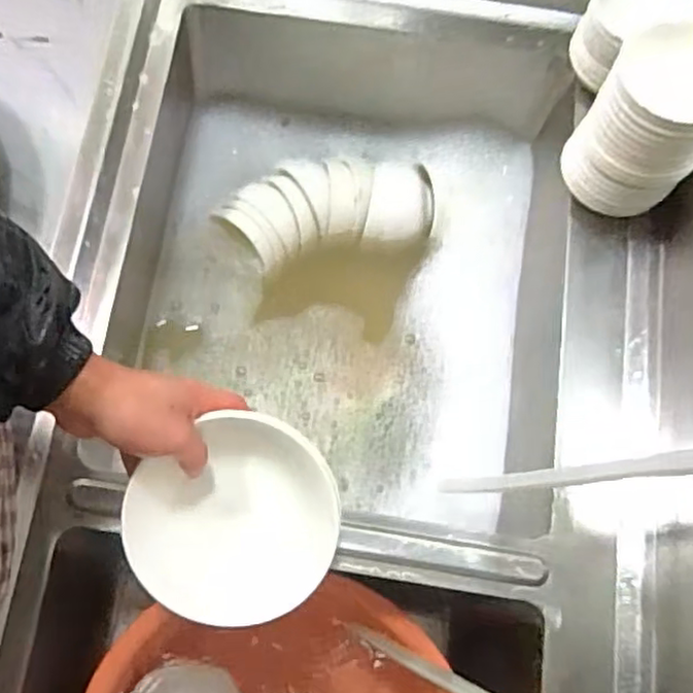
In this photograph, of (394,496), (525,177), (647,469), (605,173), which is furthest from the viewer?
(525,177)

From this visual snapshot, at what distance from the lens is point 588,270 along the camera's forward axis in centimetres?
69.5

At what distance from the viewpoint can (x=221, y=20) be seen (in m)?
0.775

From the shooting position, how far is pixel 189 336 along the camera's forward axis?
0.793 m

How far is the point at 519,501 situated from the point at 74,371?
403 mm

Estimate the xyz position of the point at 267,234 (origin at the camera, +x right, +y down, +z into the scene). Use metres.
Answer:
(-0.099, -0.133, 0.854)

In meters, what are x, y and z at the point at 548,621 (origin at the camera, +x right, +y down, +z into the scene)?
(0.160, 0.221, 0.558)

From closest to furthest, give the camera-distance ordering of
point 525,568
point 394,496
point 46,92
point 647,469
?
point 647,469, point 525,568, point 394,496, point 46,92

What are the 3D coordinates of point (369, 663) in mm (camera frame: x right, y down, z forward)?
(22, 307, 649)

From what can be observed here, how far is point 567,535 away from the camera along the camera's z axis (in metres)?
0.617

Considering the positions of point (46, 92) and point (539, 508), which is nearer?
point (539, 508)

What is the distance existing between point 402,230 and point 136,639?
557 millimetres

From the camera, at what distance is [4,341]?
0.380m

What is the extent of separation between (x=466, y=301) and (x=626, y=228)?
0.658 feet

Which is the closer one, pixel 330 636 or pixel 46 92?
pixel 330 636

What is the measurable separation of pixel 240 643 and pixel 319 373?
0.308m

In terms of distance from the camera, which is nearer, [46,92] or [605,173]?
[605,173]

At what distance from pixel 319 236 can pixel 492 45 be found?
10.55 inches

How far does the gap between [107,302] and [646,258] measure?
50.5 cm

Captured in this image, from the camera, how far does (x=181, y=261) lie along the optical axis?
0.826 metres

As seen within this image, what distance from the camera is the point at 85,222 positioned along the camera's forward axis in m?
0.644

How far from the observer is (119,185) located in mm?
658

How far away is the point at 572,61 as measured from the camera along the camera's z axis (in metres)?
0.747
